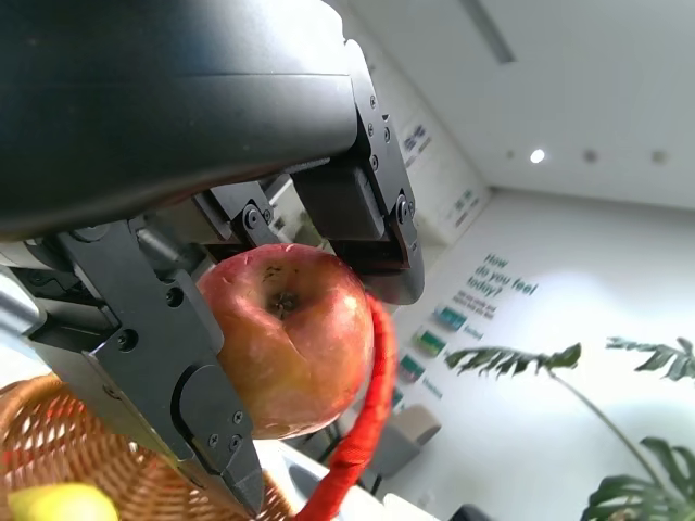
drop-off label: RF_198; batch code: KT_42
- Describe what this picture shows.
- A dark robotic gripper holds a red and yellow apple near a woven basket, in a white room with wall lettering and green plant leaves.
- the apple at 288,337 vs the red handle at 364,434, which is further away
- The red handle.
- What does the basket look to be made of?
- Woven wicker
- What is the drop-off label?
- RF_198
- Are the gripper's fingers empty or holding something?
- Holding something
